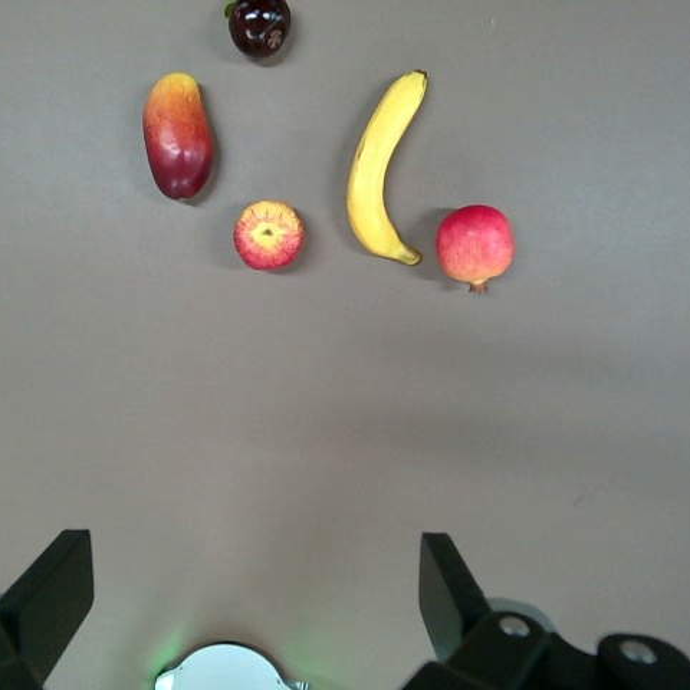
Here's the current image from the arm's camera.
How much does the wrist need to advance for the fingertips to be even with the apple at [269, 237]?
39.8 centimetres
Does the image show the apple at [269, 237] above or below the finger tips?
above
